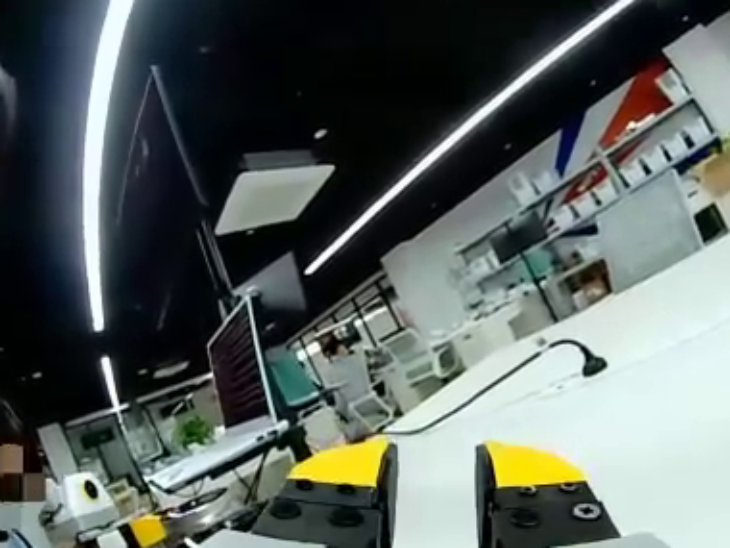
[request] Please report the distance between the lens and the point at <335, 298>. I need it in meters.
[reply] The depth is 5.570 meters.
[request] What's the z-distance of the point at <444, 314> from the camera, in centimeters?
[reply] About 528.2 centimeters.
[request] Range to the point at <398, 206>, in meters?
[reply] That's 5.250 meters.
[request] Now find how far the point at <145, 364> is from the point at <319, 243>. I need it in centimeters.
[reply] About 324.1 centimeters, straight-line.
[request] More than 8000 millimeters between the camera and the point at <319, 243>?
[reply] no
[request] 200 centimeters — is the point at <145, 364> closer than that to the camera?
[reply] no
